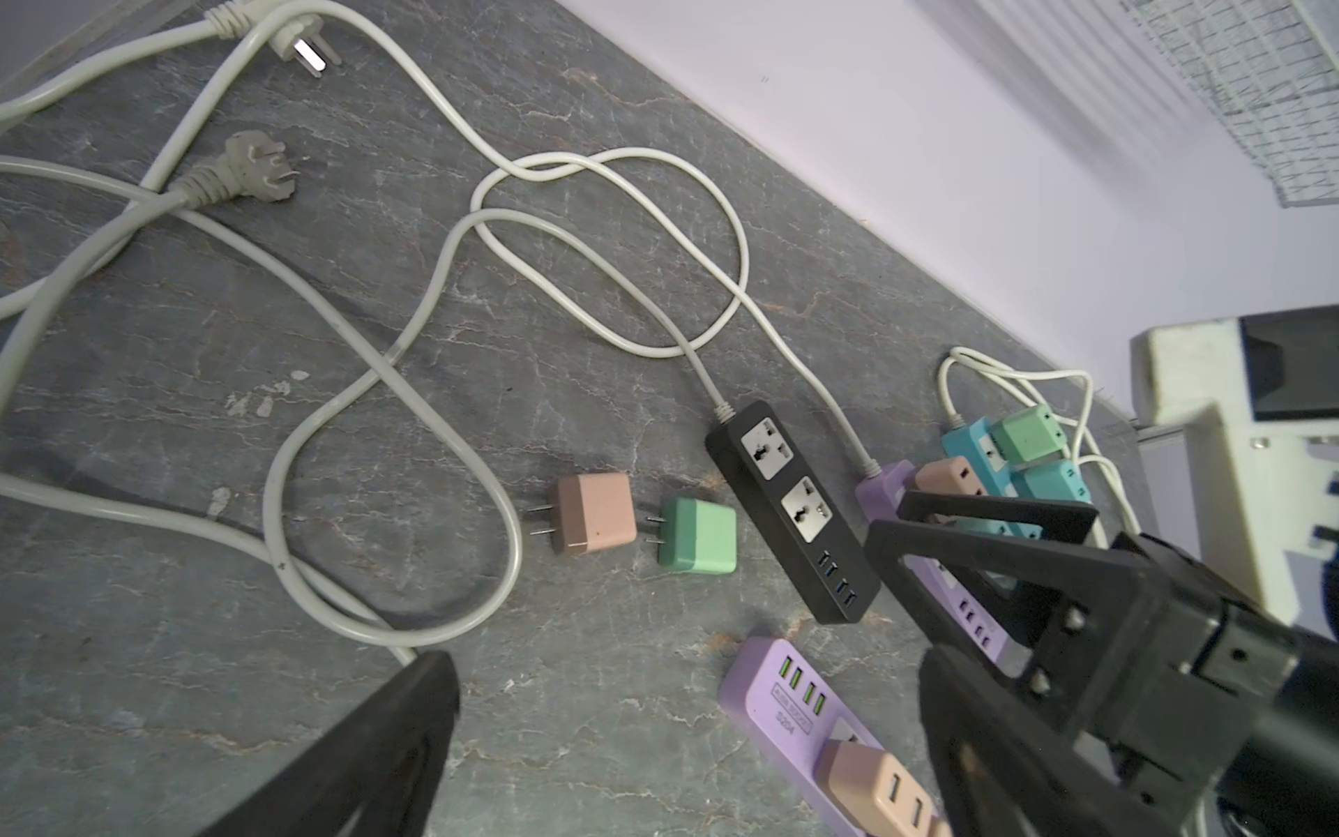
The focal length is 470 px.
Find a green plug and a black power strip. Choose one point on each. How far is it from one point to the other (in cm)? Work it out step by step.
Green plug: at (694, 530), depth ≈ 30.0 cm
Black power strip: at (769, 475), depth ≈ 33.6 cm
Difference across the image ≈ 6.1 cm
Depth difference = 33.6 − 30.0 = 3.6 cm
Total distance = √(difference across the image² + depth difference²) = √(6.1² + 3.6²) = 7.1 cm
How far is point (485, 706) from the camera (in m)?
0.24
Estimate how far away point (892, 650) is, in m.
0.37
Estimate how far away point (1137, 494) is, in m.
0.66
